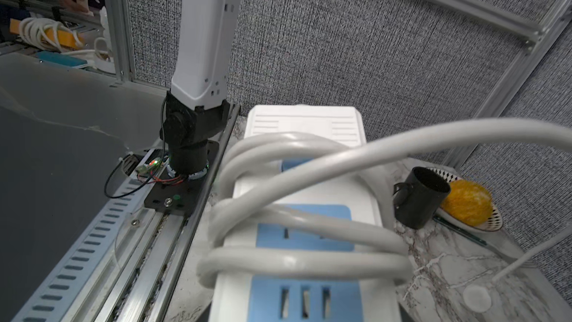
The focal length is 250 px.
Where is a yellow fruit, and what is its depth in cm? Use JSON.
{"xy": [467, 205], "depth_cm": 55.8}
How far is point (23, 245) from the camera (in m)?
0.30
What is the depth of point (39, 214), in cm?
33.5
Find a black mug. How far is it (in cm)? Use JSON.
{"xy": [420, 193], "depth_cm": 50.4}
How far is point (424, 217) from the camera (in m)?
0.53
